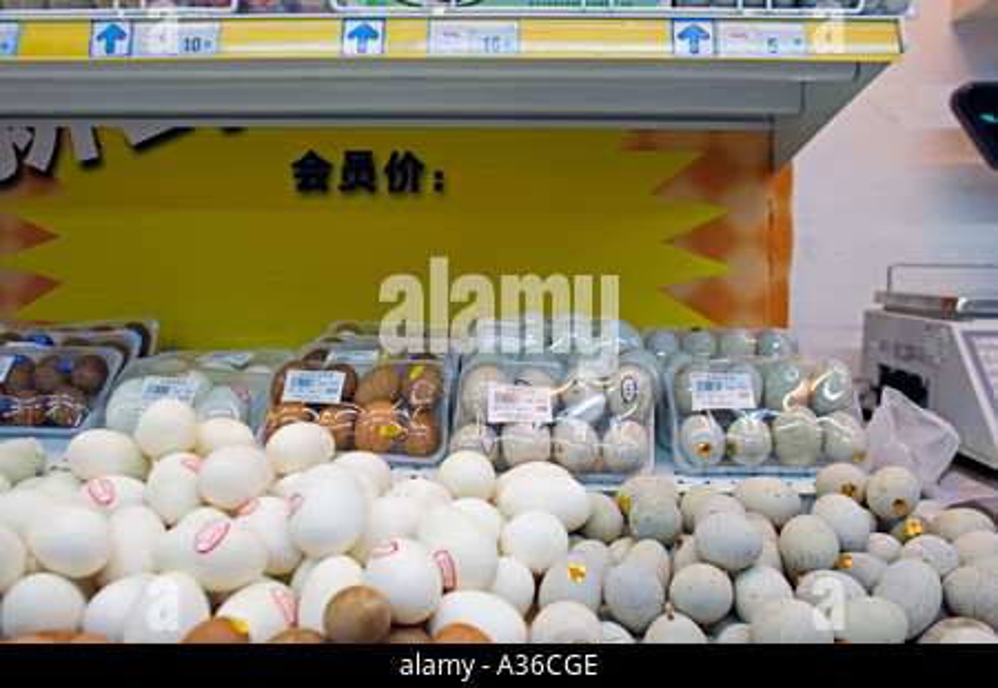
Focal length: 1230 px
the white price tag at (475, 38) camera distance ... 1.12m
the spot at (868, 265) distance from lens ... 1.66m
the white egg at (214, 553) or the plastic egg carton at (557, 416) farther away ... The plastic egg carton
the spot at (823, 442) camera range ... 1.27m
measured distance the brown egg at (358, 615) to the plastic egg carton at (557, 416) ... 0.46m
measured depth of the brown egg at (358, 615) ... 0.86m
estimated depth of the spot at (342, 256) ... 1.63m
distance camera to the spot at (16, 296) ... 1.66m
